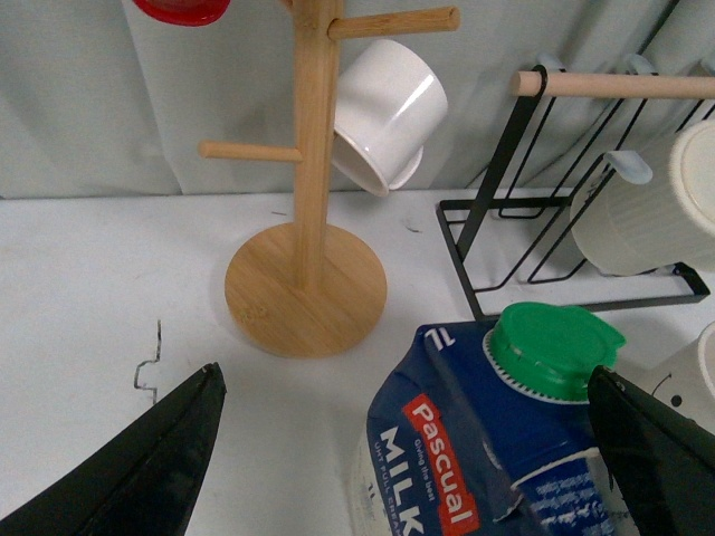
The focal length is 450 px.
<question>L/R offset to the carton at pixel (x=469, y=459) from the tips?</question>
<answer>2.3 cm right.</answer>
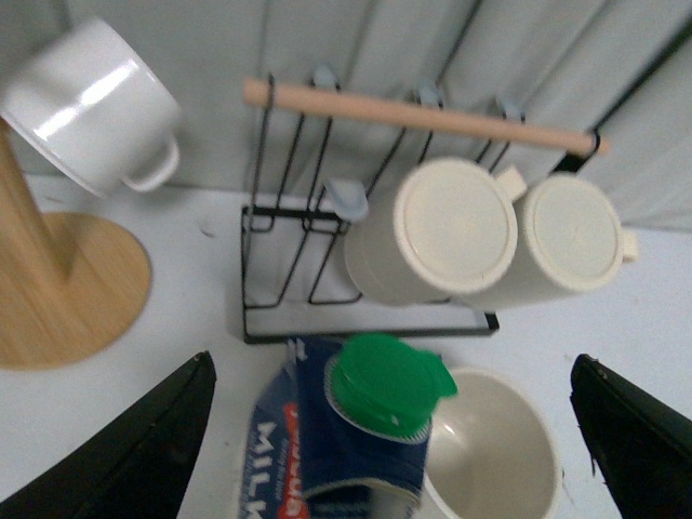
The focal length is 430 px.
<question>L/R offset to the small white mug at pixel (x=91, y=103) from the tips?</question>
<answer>13.3 cm left.</answer>
